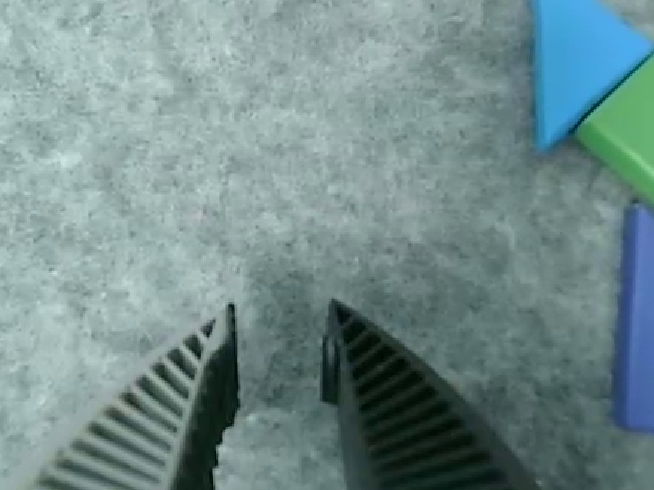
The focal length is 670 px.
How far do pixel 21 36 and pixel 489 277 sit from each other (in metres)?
0.130

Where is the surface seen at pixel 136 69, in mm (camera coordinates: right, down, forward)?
(-47, -44, 167)

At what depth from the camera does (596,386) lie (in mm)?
146

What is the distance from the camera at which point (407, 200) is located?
15.7 cm

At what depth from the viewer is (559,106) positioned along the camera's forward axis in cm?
15.2

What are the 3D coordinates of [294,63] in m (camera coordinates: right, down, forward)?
(-0.008, -0.045, 0.165)

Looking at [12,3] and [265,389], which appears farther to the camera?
[12,3]

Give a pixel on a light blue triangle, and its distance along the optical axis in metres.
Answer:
(574, 46), 0.155 metres

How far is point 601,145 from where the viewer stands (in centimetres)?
14.9

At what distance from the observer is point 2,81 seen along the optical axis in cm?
16.8

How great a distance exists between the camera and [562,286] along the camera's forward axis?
151 mm

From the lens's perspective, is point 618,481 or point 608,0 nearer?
point 618,481

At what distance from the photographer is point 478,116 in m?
0.160

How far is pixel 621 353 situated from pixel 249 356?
8.0 cm

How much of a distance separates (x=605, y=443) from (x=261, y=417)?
73 millimetres

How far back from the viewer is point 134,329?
0.153 meters

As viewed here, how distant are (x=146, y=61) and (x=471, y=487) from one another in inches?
5.01

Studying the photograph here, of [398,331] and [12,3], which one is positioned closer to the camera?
[398,331]
